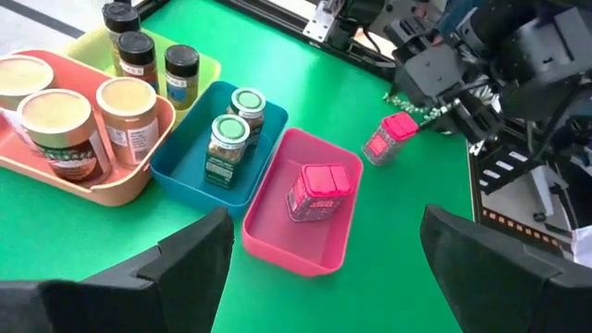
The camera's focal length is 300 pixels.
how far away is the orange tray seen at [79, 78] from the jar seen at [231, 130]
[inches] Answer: 8.8in
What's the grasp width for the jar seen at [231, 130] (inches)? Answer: 1.7in
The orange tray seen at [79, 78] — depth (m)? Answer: 0.389m
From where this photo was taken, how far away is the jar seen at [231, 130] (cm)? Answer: 35.6cm
